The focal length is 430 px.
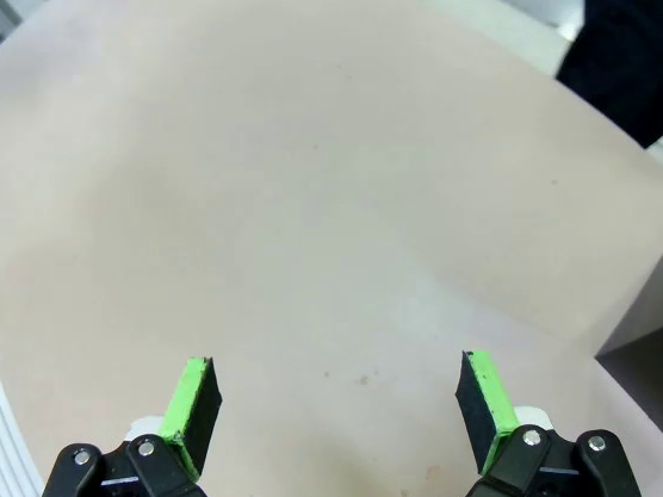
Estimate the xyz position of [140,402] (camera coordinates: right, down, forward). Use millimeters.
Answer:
(-152, 122, 309)

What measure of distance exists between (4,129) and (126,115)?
0.852 ft

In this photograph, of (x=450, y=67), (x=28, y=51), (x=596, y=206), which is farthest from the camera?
(x=28, y=51)

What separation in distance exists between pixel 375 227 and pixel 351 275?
0.042 meters

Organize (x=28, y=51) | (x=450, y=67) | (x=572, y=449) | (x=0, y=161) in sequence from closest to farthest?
(x=572, y=449), (x=450, y=67), (x=0, y=161), (x=28, y=51)

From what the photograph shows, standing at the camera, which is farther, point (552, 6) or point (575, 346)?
point (552, 6)

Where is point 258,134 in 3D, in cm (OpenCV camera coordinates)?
(-6.6, -10.4, 38.3)

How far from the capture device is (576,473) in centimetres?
7.9

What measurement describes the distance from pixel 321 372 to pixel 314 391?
14 millimetres

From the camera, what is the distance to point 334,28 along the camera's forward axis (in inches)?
16.53

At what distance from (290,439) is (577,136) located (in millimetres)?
334

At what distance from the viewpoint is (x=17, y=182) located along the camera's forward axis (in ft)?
1.438

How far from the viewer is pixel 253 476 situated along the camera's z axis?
27.5cm

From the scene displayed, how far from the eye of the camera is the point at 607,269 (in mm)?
282

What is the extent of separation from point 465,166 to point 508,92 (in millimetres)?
93

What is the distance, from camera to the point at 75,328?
0.345 m

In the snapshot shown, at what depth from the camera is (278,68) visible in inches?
16.17

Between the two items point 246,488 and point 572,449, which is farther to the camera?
point 246,488

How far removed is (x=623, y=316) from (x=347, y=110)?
0.284 m

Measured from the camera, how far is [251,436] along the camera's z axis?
0.939 ft

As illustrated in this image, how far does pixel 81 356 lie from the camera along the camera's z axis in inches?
13.14

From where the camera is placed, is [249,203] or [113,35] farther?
[113,35]

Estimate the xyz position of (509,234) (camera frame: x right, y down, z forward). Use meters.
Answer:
(0.133, -0.011, 0.307)
